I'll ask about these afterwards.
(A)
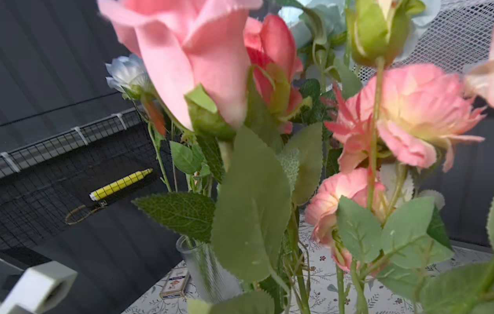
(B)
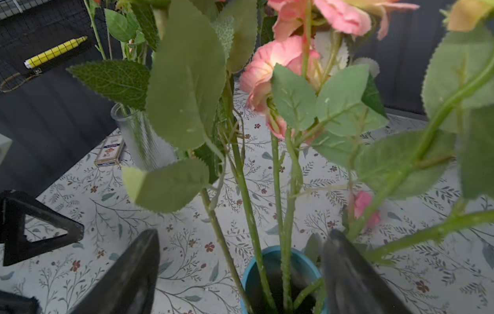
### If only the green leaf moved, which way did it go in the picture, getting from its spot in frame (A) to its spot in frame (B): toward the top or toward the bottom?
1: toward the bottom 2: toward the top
2

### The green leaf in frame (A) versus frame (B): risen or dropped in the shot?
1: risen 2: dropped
2

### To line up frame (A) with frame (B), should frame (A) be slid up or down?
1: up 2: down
1

